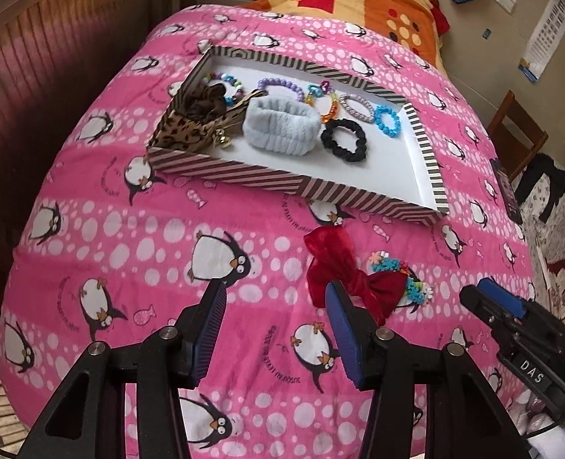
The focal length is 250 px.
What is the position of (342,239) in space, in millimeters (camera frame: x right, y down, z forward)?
(55, 10, 227)

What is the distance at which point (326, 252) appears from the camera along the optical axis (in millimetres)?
211

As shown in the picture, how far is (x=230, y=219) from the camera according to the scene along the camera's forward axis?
0.223 meters

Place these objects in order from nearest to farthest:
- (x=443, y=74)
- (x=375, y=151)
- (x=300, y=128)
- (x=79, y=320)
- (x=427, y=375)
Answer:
(x=427, y=375) < (x=79, y=320) < (x=300, y=128) < (x=375, y=151) < (x=443, y=74)

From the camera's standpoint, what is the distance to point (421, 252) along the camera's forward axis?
26.0 cm

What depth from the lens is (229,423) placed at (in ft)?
0.493

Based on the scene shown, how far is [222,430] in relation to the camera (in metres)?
0.145

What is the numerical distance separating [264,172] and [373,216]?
5.11 inches

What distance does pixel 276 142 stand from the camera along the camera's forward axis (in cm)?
24.7

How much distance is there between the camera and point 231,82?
0.295m

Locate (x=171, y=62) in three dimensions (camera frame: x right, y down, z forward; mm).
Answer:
(-167, -254, 291)

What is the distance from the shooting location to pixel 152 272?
7.33 inches

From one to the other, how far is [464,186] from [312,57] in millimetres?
353

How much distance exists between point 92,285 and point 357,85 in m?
0.430

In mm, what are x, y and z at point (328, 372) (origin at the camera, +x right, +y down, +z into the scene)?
(40, 120, 185)

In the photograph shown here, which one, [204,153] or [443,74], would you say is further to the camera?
[443,74]

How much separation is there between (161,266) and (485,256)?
425mm

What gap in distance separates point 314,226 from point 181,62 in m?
0.319

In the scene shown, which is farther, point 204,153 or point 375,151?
point 375,151

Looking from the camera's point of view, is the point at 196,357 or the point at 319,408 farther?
the point at 319,408

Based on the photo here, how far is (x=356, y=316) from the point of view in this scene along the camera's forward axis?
0.092m

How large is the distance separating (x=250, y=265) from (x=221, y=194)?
7.4cm

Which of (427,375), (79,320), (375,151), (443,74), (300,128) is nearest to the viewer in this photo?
(427,375)
